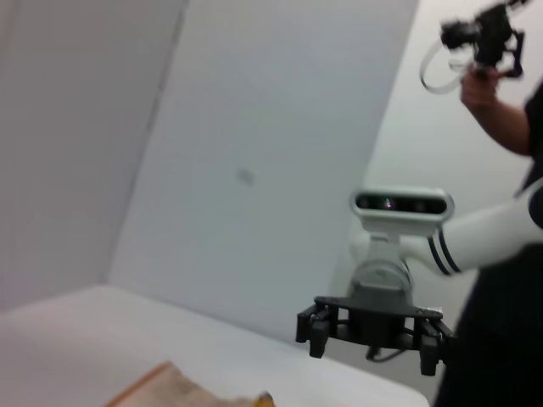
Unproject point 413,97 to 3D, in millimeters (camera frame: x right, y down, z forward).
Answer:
(483, -357, 1702)

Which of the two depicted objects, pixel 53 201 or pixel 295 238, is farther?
pixel 295 238

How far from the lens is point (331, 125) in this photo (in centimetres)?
90.1

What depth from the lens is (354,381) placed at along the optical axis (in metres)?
0.789

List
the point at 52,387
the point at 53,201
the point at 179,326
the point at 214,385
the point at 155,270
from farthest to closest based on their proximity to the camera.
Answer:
1. the point at 155,270
2. the point at 179,326
3. the point at 53,201
4. the point at 214,385
5. the point at 52,387

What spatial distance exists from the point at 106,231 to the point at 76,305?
0.521 ft

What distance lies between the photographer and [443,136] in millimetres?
1680

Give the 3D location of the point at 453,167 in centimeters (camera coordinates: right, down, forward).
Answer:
(60.2, -12.4, 167.0)

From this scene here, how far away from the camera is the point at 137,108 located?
896 millimetres

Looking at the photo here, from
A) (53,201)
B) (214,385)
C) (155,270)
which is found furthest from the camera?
(155,270)

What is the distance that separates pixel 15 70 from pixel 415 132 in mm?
1342

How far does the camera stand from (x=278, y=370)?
0.750 m

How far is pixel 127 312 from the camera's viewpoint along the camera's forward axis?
2.716ft

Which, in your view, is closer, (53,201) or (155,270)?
(53,201)

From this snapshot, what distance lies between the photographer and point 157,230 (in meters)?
0.952

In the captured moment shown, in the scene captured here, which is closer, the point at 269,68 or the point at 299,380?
the point at 299,380

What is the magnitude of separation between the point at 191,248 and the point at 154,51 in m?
0.352

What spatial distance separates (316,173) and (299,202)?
0.192 ft

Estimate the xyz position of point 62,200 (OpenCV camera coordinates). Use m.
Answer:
(-0.294, -0.008, 0.752)

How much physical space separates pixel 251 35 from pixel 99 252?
0.471 metres

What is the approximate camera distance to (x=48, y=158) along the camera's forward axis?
69.5 centimetres

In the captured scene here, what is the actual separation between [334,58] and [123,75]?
35.8cm

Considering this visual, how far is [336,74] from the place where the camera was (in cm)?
90.2
